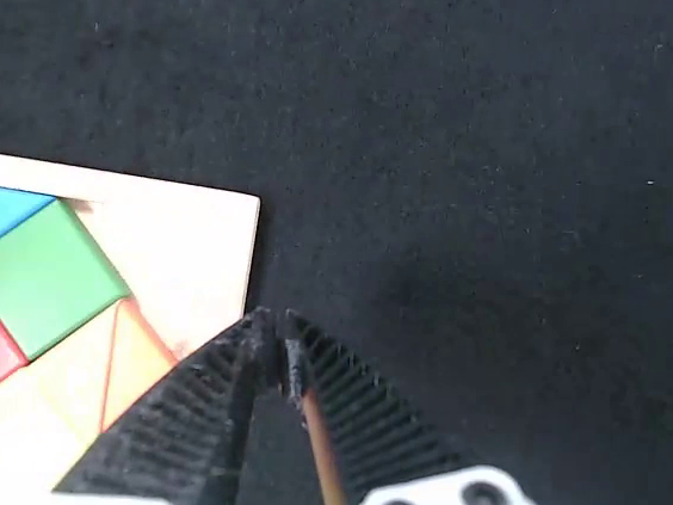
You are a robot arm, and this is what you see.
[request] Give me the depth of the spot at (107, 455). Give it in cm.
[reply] 8.5
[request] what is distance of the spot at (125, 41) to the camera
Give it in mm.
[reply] 176
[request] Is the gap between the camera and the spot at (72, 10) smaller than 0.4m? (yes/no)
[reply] yes
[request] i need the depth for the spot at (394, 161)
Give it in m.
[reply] 0.180
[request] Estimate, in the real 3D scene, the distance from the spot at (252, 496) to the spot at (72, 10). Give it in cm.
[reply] 16.7
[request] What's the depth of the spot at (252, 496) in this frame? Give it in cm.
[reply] 17.4
